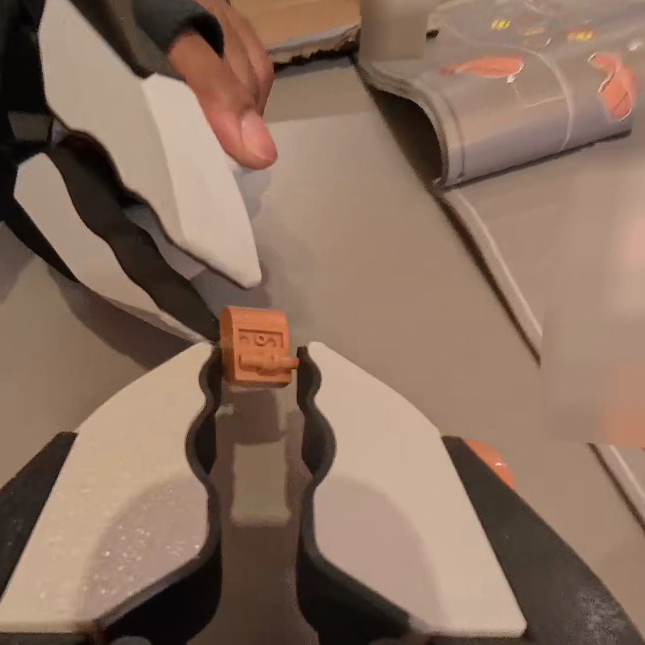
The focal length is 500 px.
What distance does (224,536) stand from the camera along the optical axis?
17.9cm

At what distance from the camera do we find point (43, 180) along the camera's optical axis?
0.159 m

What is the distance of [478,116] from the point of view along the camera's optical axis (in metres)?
0.249

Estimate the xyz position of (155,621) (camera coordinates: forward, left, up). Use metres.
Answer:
(0.060, 0.023, -0.041)

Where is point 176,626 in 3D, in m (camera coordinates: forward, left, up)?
(0.064, 0.021, -0.044)

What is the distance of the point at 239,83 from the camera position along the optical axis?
0.159 m

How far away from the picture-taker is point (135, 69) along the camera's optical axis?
0.126m

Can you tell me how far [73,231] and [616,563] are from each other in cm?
21.1

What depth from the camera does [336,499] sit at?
79 mm

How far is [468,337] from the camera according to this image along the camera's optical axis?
0.225 metres

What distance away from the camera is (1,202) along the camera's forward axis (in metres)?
0.177

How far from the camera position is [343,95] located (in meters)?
0.325

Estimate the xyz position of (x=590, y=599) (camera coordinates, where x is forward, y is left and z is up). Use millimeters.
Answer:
(68, -35, -38)
